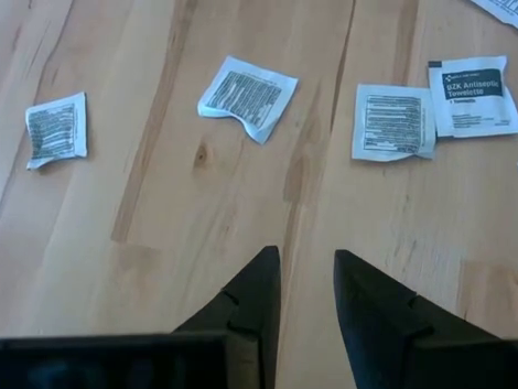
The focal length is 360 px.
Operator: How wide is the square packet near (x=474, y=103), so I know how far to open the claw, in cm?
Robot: 4.7
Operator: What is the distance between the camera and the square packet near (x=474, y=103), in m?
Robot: 0.225
